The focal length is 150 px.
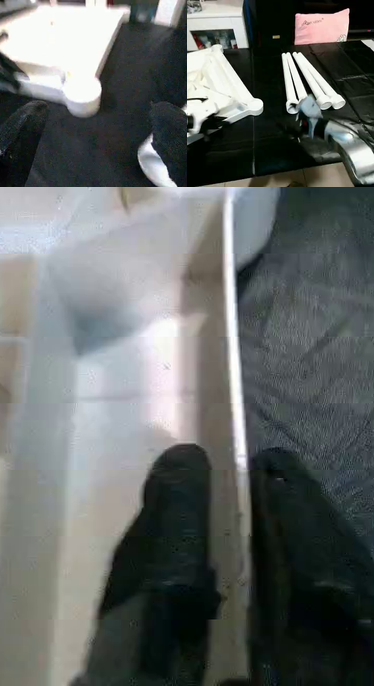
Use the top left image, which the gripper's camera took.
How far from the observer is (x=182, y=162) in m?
0.07

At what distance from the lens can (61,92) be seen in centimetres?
27.6

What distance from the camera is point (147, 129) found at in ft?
0.79

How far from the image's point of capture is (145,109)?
0.894 ft

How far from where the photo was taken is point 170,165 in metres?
0.08

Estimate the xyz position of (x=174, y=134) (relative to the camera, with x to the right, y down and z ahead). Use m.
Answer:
(0.039, 0.020, 0.077)

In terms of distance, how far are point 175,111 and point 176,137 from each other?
1.5 cm

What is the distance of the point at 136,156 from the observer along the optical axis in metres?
0.21

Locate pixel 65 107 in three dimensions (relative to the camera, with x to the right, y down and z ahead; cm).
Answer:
(-5.2, 2.6, 27.9)

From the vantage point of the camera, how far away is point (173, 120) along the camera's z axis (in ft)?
0.26

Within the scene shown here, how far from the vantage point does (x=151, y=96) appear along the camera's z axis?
11.73 inches

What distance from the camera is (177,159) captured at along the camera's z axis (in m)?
0.07

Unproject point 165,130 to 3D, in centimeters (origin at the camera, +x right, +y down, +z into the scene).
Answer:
(3.8, 2.0, 8.3)
